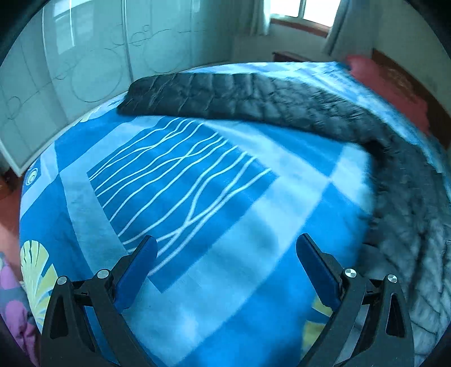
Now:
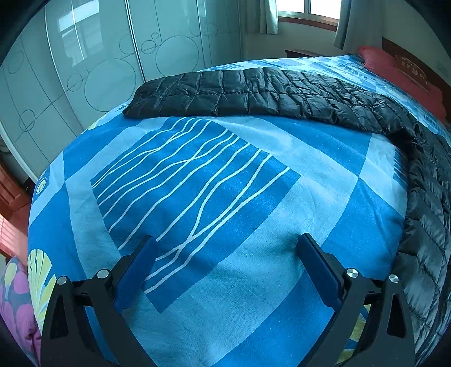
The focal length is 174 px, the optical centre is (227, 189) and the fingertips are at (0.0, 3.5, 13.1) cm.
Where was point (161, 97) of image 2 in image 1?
[155, 96]
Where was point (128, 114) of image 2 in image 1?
[123, 110]
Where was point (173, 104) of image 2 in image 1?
[167, 104]
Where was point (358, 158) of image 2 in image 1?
[330, 164]
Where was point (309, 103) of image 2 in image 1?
[290, 112]
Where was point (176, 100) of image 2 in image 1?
[169, 101]
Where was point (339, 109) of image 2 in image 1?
[317, 119]
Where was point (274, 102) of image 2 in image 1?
[259, 109]
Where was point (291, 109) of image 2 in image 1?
[274, 117]
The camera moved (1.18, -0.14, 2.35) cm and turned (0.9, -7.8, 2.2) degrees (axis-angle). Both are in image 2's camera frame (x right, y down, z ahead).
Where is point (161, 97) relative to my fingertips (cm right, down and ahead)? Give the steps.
Match in image 1: (155, 96)
Lens distortion: too large to triangulate
Estimated depth ≈ 22.6 cm
Right of the camera ≈ -10.2 cm
Down from the camera ≈ -14.1 cm
Offset = (right, down, depth) - fingertips = (-10.2, -14.1, 22.6) - (0.0, 3.5, 13.1) = (-10.2, -17.6, 9.5) cm
Is that point where the fingertips would close? no
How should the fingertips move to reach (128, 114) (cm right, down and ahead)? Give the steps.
Match in image 1: (123, 110)
Lens distortion: too large to triangulate
Estimated depth ≈ 22.1 cm
Right of the camera ≈ -15.6 cm
Down from the camera ≈ -11.6 cm
Offset = (right, down, depth) - fingertips = (-15.6, -11.6, 22.1) - (0.0, 3.5, 13.1) = (-15.6, -15.1, 9.0) cm
Is that point where the fingertips would close? no
